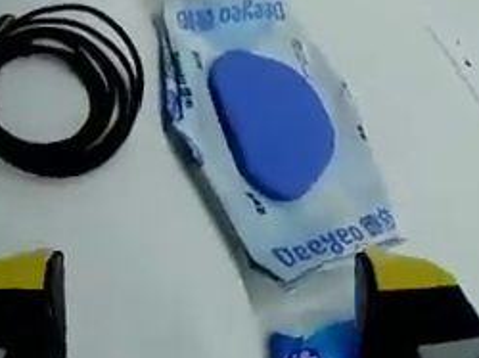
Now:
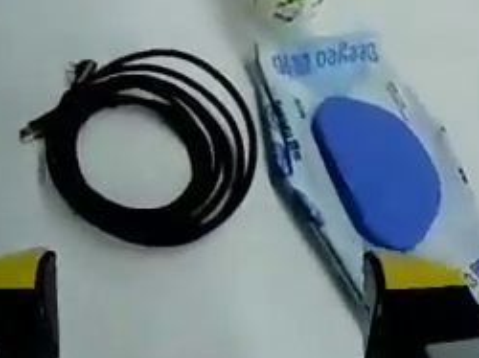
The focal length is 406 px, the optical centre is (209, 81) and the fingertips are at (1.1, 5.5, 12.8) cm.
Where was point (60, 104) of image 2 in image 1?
out of view
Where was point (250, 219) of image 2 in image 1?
[136, 155]
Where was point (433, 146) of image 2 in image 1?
[333, 102]
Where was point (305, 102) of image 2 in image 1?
[204, 54]
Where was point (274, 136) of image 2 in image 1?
[169, 85]
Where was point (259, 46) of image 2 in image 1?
[165, 3]
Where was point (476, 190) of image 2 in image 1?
[375, 147]
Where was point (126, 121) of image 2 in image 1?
[36, 68]
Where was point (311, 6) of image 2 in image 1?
out of view
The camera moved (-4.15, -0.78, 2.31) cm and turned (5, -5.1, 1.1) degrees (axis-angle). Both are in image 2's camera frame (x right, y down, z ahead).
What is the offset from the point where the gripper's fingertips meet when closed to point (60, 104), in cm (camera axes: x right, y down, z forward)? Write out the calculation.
Same point in image 1: out of view, so can't triangulate
Depth ≈ 21.8 cm
Right of the camera ≈ -8.4 cm
Down from the camera ≈ 1.3 cm
Offset = (right, down, depth) - fingertips = (-8.4, 1.3, 21.8) - (1.1, 5.5, 12.8) = (-9.5, -4.2, 9.0) cm
Between the fingers? no
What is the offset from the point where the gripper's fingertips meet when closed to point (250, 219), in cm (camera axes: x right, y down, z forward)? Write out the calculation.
Same point in image 1: (136, 155)
Lens distortion: small
Corrected for the turn = (136, 155) rotated by (-5, 5.1, -1.1) degrees = (174, 192)
Shift in x = 174 - 250 = -76 px
Pixels from centre = 174 - 209 = -35 px
Depth = (focal length * move right - pixels from centre * move ahead) / shift = (406 * (-4.15) - (-35) * 2.31) / (-76) = (-1684.9 - (-80.85)) / (-76) = -1604.05 / (-76) = 21.1 cm
Right of the camera ≈ 2.2 cm
Down from the camera ≈ 7.5 cm
Offset = (right, down, depth) - fingertips = (2.2, 7.5, 21.1) - (1.1, 5.5, 12.8) = (1.1, 2.0, 8.3) cm
Between the fingers? no
